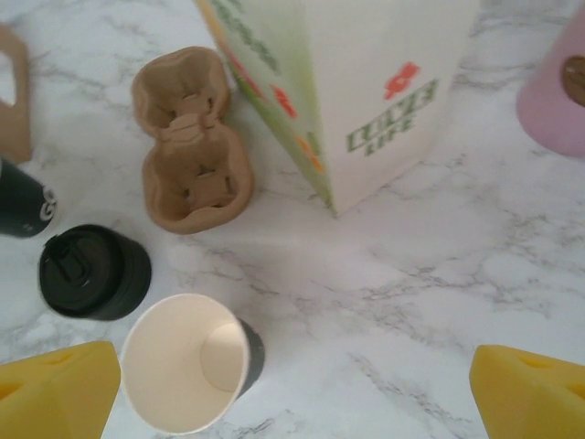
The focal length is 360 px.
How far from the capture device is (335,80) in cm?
17.9

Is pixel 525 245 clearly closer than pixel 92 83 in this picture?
Yes

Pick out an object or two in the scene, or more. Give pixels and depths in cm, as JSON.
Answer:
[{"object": "marble bench", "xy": [439, 275], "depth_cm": 33.0}, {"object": "paper bag", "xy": [393, 82], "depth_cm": 21.2}]

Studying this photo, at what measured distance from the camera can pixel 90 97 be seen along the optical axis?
47.1 centimetres

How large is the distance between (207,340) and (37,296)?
20.5 centimetres

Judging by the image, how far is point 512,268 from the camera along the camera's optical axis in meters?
0.322

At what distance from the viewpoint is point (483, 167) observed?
0.357 metres

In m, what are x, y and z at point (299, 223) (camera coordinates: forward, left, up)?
(0.368, -0.007, -0.001)

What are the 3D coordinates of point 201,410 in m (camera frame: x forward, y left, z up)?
(0.262, 0.066, -0.137)

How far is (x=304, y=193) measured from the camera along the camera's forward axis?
0.378 metres

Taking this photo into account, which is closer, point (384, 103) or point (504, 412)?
point (504, 412)

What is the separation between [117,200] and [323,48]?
33.9 centimetres

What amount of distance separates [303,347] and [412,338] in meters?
0.097

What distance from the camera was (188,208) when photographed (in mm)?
378

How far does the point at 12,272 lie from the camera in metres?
0.404

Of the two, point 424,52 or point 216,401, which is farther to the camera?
point 216,401

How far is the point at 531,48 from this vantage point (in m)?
0.391

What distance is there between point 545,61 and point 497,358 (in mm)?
347
